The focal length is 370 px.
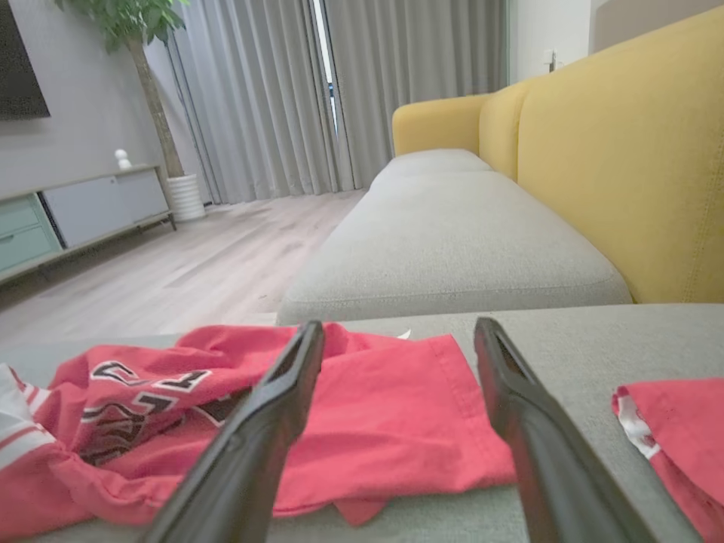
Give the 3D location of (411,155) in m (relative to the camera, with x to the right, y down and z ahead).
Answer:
(0.315, -0.726, 2.389)

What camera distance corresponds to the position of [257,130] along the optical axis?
360.9 centimetres

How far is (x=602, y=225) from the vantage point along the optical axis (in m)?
0.645

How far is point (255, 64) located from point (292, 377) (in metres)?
3.886

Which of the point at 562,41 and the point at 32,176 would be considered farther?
the point at 32,176

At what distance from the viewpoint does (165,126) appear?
3063 millimetres

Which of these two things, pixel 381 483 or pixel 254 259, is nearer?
pixel 381 483

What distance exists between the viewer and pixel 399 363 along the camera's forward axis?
10.21 inches

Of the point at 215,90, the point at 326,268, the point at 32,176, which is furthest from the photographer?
the point at 215,90

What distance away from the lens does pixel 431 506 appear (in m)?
0.185

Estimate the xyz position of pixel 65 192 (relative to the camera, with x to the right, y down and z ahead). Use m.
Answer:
(-1.574, -0.416, 2.109)

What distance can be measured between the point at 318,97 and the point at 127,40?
1423 mm

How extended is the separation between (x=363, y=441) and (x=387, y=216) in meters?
0.696

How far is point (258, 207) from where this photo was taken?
3401 mm

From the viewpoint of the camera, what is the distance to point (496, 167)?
67.50 inches

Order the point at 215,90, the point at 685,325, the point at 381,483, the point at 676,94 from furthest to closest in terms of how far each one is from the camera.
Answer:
the point at 215,90 > the point at 676,94 > the point at 685,325 > the point at 381,483

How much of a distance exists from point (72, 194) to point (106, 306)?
892mm

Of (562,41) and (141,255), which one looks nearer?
(562,41)

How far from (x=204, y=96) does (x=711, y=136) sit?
12.826 feet

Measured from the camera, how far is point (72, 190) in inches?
84.64

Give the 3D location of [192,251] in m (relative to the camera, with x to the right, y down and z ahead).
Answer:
(-0.988, -0.112, 2.285)

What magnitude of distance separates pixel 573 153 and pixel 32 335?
1931 millimetres

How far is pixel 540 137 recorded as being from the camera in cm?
109.8
